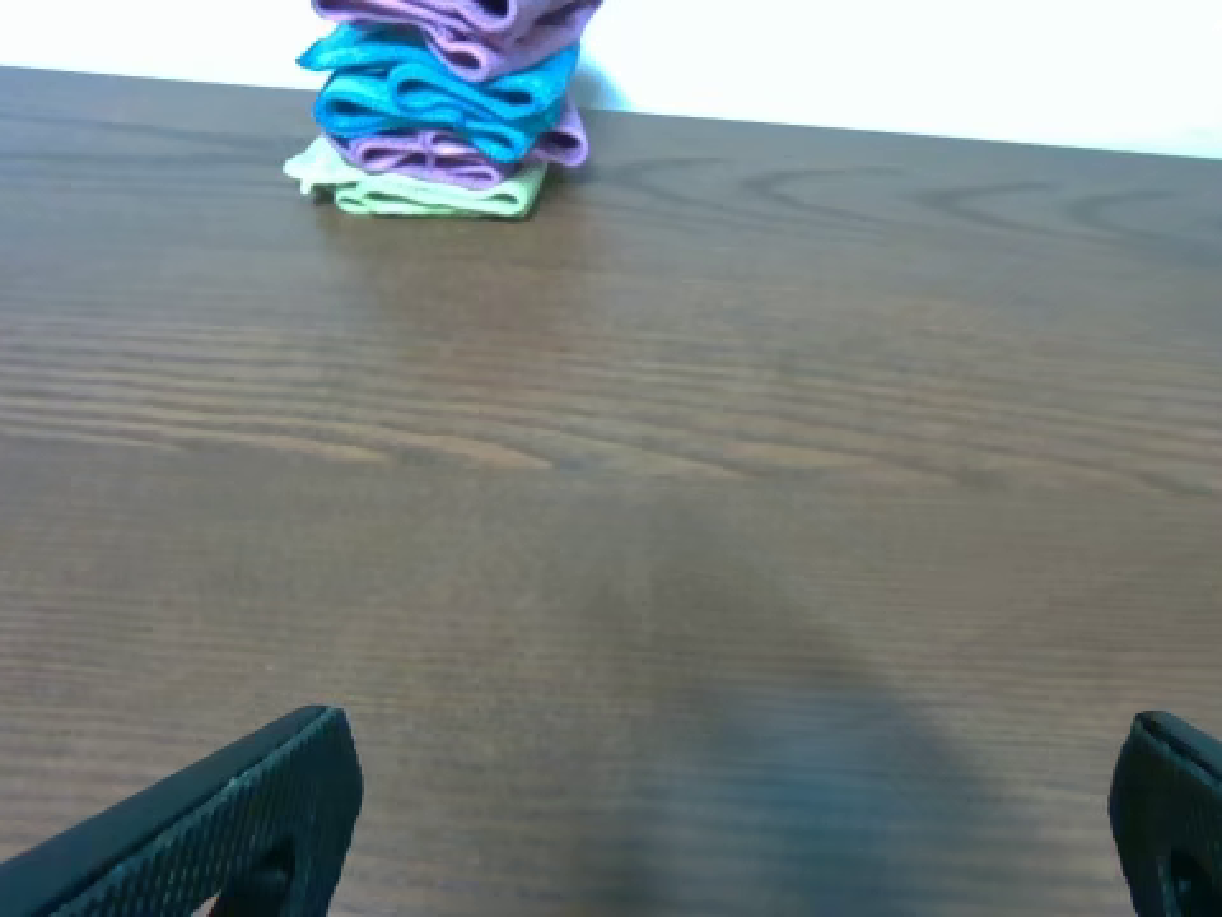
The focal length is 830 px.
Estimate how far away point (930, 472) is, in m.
0.336
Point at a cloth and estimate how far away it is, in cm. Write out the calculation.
Pixel: (385, 194)
Edges: (283, 169), (533, 198)
Span in the image = sqrt((533 - 283)**2 + (198 - 169)**2) = 252 px
True span ~ 13.8 cm
Distance = focal length * true span / span in the image = 830 * 13.8 / 252 = 45.5 cm
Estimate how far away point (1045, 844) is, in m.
0.230
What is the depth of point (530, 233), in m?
0.446
